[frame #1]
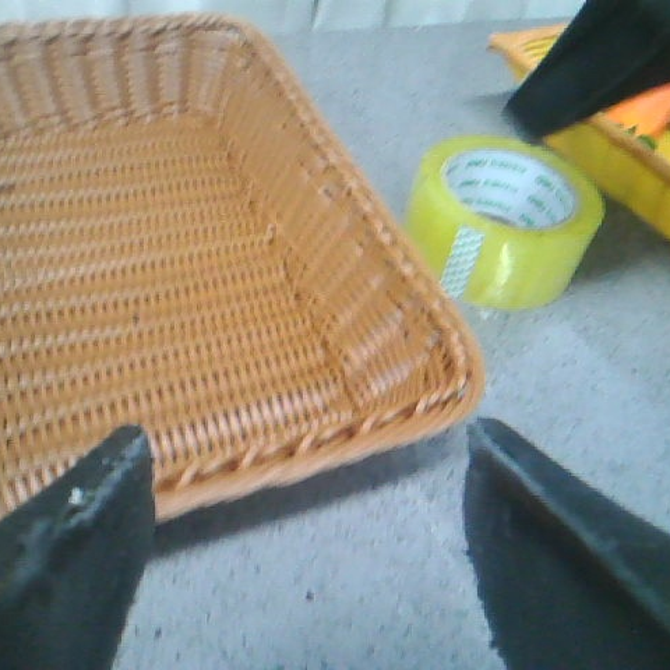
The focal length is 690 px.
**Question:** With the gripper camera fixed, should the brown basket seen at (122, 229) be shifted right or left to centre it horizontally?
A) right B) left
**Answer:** A)

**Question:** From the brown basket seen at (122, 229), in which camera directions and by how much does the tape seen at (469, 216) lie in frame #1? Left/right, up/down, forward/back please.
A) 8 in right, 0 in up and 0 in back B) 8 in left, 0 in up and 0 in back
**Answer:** A)

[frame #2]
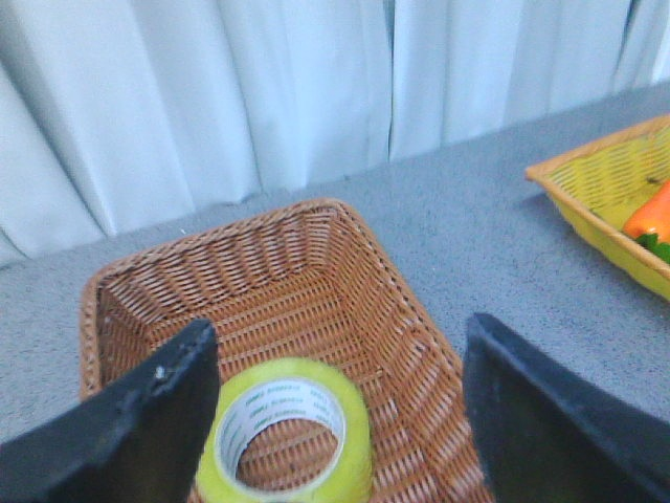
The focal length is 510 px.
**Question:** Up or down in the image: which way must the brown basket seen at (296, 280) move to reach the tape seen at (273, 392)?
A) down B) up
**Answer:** A)

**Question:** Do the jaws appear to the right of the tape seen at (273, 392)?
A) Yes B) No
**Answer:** A)

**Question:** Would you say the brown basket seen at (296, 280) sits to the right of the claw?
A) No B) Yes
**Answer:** A)

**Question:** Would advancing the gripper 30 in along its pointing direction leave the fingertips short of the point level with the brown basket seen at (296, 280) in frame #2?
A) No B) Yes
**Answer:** A)

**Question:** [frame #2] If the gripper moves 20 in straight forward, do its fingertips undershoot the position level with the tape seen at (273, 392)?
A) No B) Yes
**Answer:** A)

